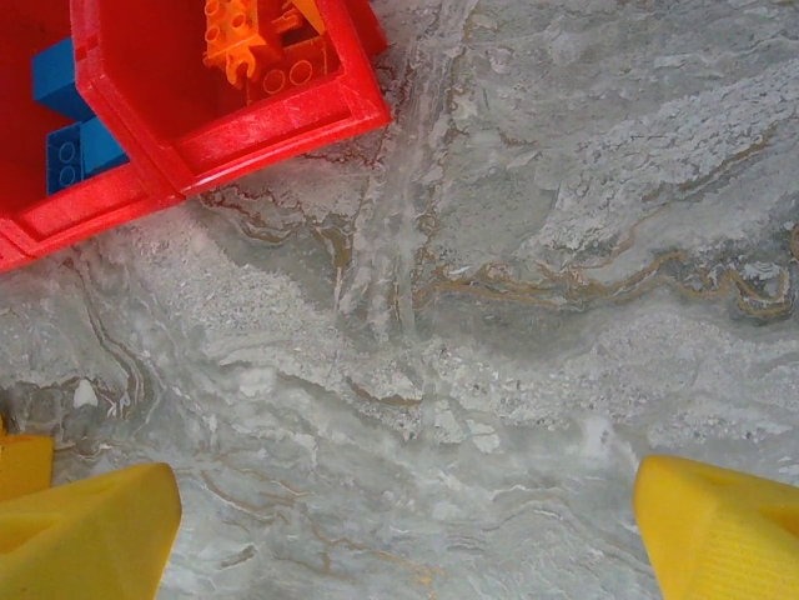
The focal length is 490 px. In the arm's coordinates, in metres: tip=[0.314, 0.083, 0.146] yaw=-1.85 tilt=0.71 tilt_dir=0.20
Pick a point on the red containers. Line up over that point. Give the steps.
Red containers: pixel (236, 125)
Where the gripper would land: (515, 427)
Offset right in the picture ≈ -0.115 m
Offset up in the picture ≈ 0.142 m
Picture right, in the arm's axes = (cos(yaw), sin(yaw)) = (cos(-1.85), sin(-1.85)) = (-0.276, -0.961)
Picture up, in the arm's axes = (-sin(yaw), cos(yaw)) = (0.961, -0.276)
Move = offset right · picture right + offset up · picture up = -0.115 · (-0.276, -0.961) + 0.142 · (0.961, -0.276) = (0.168, 0.071) m
Goal = tip + move = (0.314, 0.083) + (0.168, 0.071) = (0.482, 0.154) m
Length of the move = √(0.168² + 0.071²) = 0.182 m
Lined up to begin with (within 0.02 m)? 0.182 ≥ 0.02, so no
